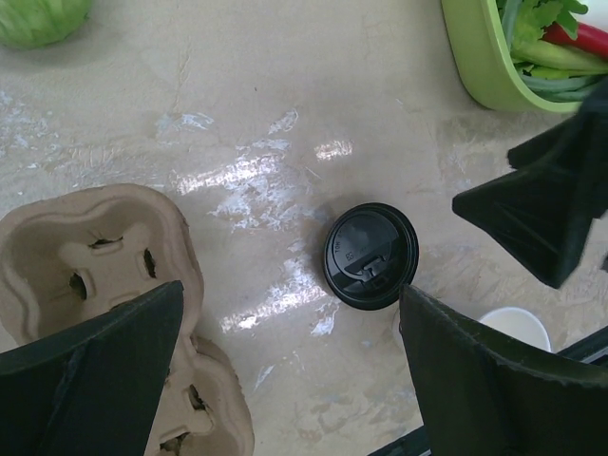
Operator: In three-dimensional space, how far apart are the lettuce located at 38,14 and the lid located at 371,254? I need it in mm.
Robot: 292
Operator: Let me know the depth of the lettuce located at 38,14. I need it in mm.
Robot: 218
Operator: How much distance separates the camera from the spot at 222,18? I need it in mm.
Robot: 307
Operator: What depth does the camera see the lid located at 371,254 at? I need it in mm.
Robot: 343
